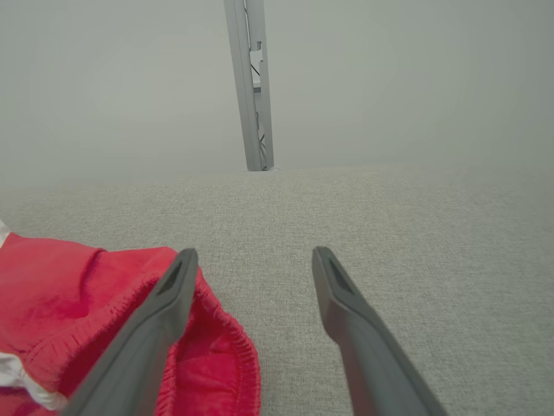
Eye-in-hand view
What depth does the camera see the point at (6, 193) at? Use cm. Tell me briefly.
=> From the lens, the point at (6, 193) is about 40.0 centimetres away.
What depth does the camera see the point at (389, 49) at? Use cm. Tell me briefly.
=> From the lens, the point at (389, 49) is about 57.1 centimetres away.
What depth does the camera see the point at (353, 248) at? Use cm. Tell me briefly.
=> From the lens, the point at (353, 248) is about 23.8 centimetres away.
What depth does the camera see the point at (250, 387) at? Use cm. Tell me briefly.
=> From the lens, the point at (250, 387) is about 12.8 centimetres away.
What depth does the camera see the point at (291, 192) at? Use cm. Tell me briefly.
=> From the lens, the point at (291, 192) is about 33.3 centimetres away.
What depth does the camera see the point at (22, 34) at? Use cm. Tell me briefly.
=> From the lens, the point at (22, 34) is about 55.6 centimetres away.
